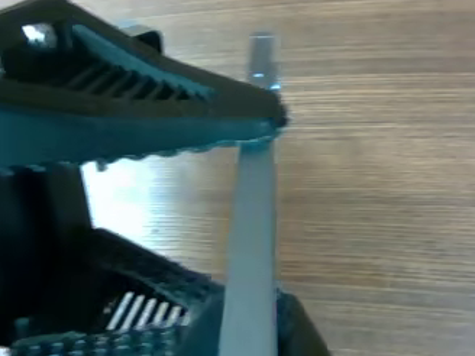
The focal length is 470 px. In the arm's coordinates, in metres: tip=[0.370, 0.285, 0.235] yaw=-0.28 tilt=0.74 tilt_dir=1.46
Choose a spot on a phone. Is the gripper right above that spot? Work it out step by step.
Phone: at (255, 204)
Going straight down, the gripper lands at: (252, 317)
Error right in the picture ≈ 0.001 m
Error up in the picture ≈ 0.022 m
Picture right, in the arm's axes = (cos(yaw), sin(yaw)) = (cos(-0.28), sin(-0.28)) = (0.961, -0.276)
Picture up, in the arm's axes = (-sin(yaw), cos(yaw)) = (0.276, 0.961)
Move = error right · picture right + error up · picture up = 0.001 · (0.961, -0.276) + 0.022 · (0.276, 0.961) = (0.007, 0.021) m
New position = tip + move = (0.370, 0.285) + (0.007, 0.021) = (0.377, 0.306) m
Length of the move = √(0.007² + 0.021²) = 0.022 m
Lined up (within 0.02 m)? 0.022 ≥ 0.02, so no
